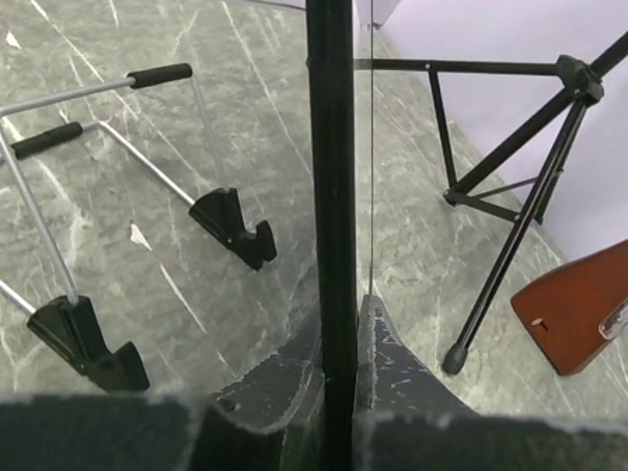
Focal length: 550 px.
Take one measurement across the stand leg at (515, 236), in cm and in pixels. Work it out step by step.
Real size ≈ 30.3 cm
Edge pixels: (447, 374), (584, 100)
Apparent size = sqrt((584 - 447)^2 + (374 - 100)^2) = 306 px
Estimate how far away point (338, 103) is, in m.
0.08
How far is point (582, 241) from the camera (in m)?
0.85
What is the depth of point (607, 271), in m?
0.58
